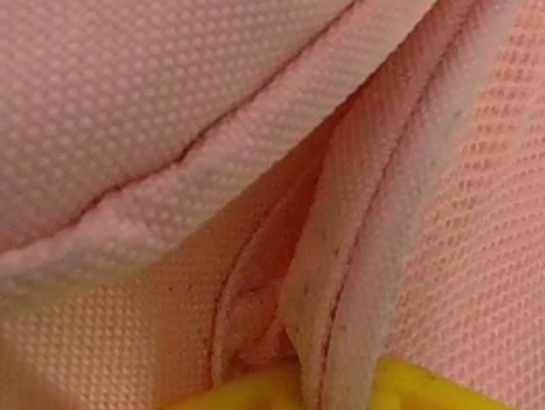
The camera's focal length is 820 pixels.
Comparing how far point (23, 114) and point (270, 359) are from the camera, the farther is point (270, 359).
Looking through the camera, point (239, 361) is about 96 mm away.
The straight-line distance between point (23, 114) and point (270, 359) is 41 mm.
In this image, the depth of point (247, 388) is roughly 85 mm.
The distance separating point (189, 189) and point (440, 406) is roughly 32 mm.
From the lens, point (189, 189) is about 75 mm away.
